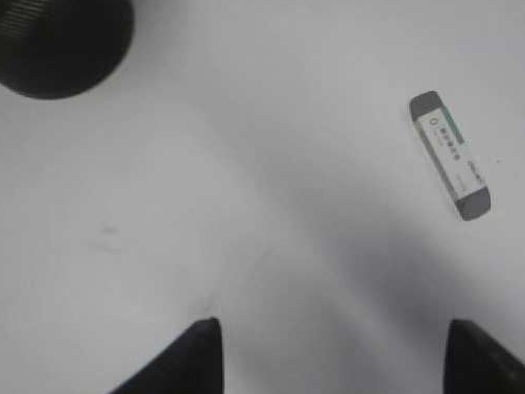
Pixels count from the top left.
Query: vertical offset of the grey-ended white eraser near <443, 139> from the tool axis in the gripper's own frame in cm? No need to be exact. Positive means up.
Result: +2
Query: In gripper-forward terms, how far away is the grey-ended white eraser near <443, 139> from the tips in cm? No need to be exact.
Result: 15
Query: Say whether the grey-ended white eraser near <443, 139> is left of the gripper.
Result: Nope
